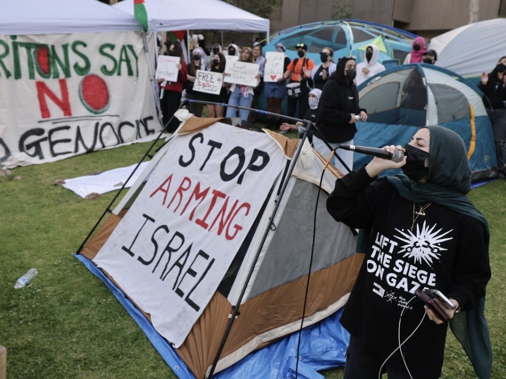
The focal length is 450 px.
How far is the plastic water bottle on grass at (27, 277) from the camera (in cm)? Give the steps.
Edges: (15, 288), (36, 269)
Actual size ~ 25.5 cm
Size in pixels = sqrt((36 - 15)**2 + (288 - 269)**2) = 28 px
Distance = focal length * actual size / size in pixels = 450 * 25.5 / 28 = 409.8 cm
